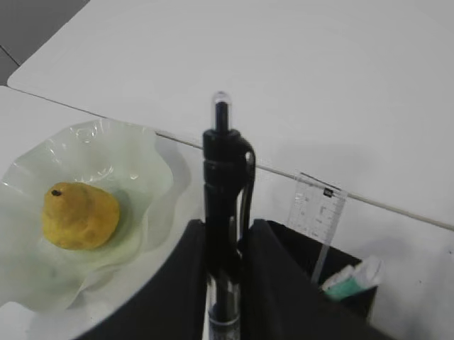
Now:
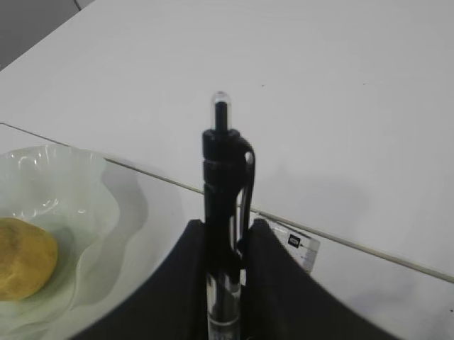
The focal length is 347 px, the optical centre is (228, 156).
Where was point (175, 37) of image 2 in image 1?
[200, 13]
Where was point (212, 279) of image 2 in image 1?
moved
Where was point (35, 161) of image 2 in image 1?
[92, 134]
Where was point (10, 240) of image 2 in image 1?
[86, 200]
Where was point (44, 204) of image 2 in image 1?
[99, 172]
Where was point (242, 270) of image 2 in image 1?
moved
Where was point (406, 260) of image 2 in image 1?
[411, 212]
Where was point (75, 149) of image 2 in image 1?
[126, 124]
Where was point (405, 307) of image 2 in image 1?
[408, 249]
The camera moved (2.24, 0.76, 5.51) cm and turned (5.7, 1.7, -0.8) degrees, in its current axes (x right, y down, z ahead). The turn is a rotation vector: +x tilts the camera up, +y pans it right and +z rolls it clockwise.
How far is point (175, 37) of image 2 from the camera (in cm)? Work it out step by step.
Same point in image 1: (200, 13)
Lens distortion: small
With the camera's turn undone = (200, 13) rotated by (-5.7, -1.7, 0.8) degrees = (192, 51)
Shift in x = 192 - 175 = 17 px
Pixels from centre = 192 - 228 = -36 px
Depth = (focal length · move right - pixels from centre · move ahead) / shift = (347 · 2.24 - (-36) · 5.51) / 17 = (777.28 - (-198.36)) / 17 = 975.64 / 17 = 57.4 cm
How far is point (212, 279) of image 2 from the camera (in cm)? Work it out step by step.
Same point in image 1: it moved, so can't triangulate
Estimated depth ≈ 11.1 cm
